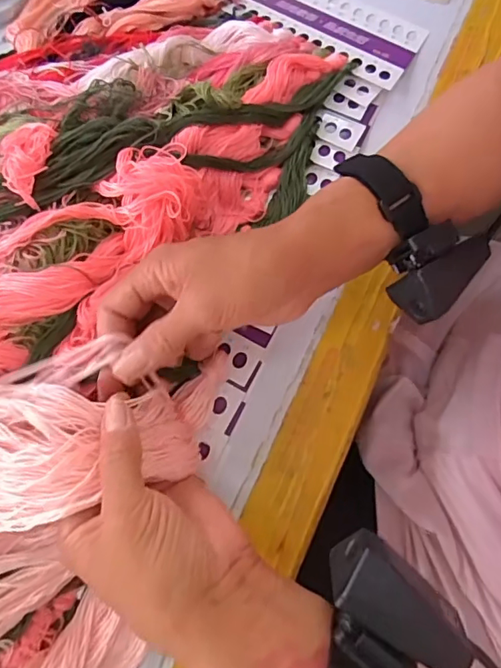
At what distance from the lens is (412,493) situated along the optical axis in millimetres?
413

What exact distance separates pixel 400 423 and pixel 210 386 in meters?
0.167

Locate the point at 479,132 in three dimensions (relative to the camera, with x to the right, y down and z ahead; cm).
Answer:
(15.1, -13.5, 30.9)

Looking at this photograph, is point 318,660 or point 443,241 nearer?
point 318,660

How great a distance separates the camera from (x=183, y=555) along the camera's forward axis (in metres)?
0.265

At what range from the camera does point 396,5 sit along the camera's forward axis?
420 millimetres

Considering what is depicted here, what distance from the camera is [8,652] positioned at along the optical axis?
0.330 m

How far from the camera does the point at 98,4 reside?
400 millimetres

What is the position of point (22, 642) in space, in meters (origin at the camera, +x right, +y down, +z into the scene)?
(-0.128, 0.164, 0.332)

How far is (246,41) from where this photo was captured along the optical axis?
1.281 feet

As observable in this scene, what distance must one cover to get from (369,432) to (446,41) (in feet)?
1.130

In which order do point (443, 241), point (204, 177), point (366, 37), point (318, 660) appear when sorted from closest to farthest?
point (318, 660) < point (443, 241) < point (204, 177) < point (366, 37)

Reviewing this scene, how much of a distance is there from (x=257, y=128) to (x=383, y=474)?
283 millimetres

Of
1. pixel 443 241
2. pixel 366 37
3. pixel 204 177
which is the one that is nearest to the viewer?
pixel 443 241

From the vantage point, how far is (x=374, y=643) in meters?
0.270

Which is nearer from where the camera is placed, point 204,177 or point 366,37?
point 204,177

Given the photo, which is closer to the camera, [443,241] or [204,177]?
[443,241]

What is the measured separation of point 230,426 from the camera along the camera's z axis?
36.3 cm

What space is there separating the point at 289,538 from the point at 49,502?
5.86 inches

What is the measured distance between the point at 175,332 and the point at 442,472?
0.235 metres

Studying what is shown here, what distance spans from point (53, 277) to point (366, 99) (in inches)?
11.28

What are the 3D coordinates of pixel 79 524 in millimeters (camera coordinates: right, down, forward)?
(-87, 90, 288)

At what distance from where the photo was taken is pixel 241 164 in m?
0.370
